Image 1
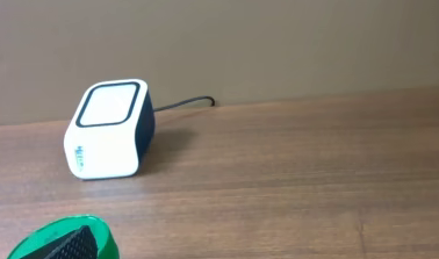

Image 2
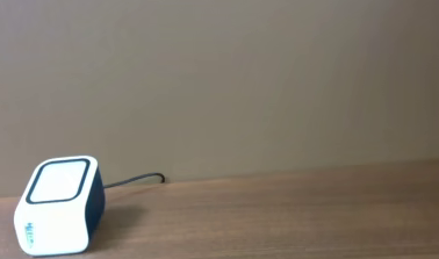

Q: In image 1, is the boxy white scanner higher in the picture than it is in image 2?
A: yes
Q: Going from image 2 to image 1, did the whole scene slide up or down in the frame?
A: up
